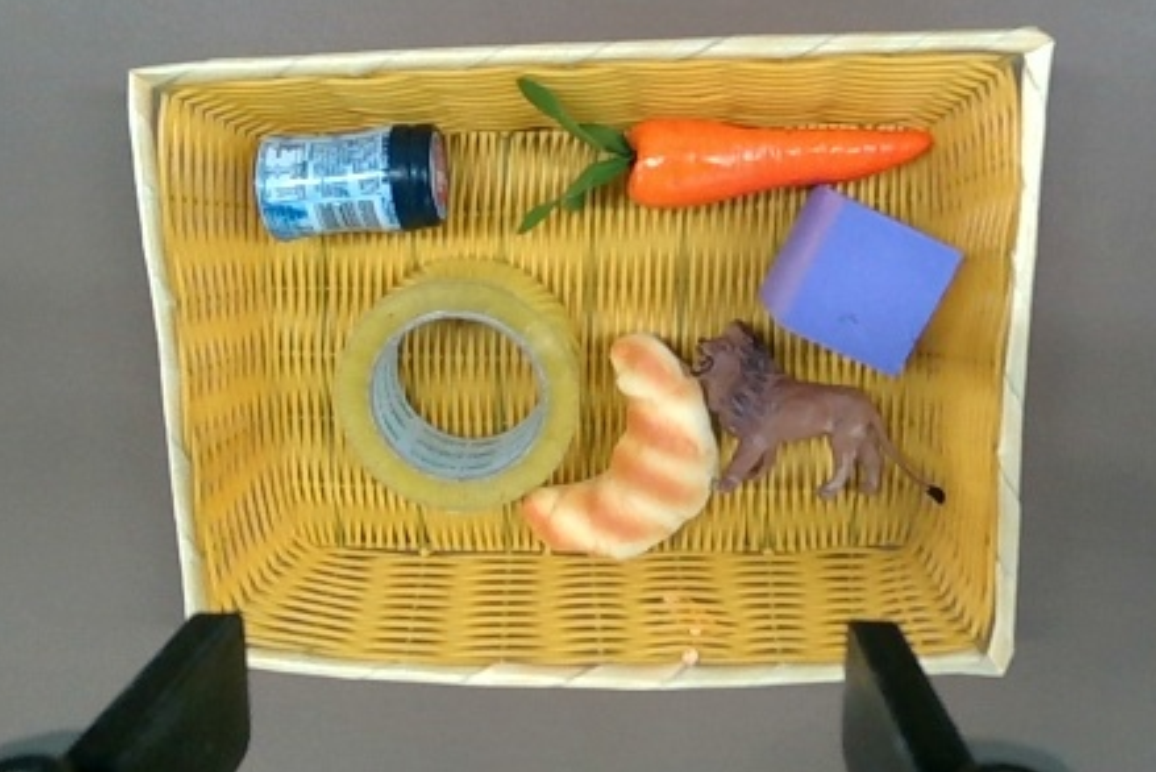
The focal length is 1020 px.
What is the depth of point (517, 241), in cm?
50.0
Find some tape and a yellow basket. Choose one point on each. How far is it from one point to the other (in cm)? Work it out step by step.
Tape: pixel (438, 467), depth ≈ 48.0 cm
Yellow basket: pixel (356, 583), depth ≈ 51.2 cm
Offset across the image ≈ 8.0 cm
Depth offset = 51.2 − 48.0 = 3.2 cm
Straight-line distance = √(offset across the image² + depth offset²) = √(8.0² + 3.2²) = 8.6 cm
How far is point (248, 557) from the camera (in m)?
0.498
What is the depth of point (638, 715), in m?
0.546
